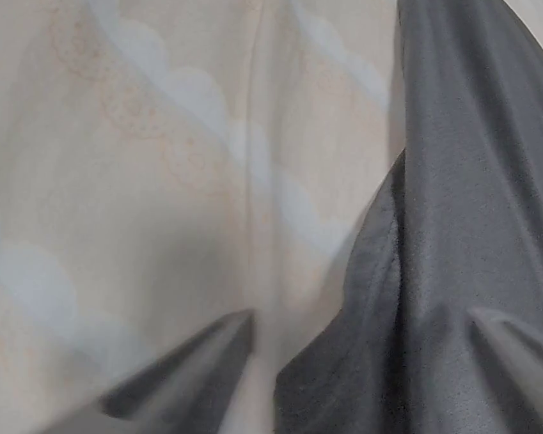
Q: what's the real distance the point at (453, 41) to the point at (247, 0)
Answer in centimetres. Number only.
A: 13.3
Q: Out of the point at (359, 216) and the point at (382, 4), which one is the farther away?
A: point at (382, 4)
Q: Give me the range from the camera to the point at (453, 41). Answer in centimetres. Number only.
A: 16.7
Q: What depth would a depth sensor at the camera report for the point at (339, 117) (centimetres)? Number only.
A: 13.3
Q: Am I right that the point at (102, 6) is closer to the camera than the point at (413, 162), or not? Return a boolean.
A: true
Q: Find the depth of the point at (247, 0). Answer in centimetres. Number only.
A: 12.8
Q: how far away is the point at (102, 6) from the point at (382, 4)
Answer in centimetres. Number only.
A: 14.7
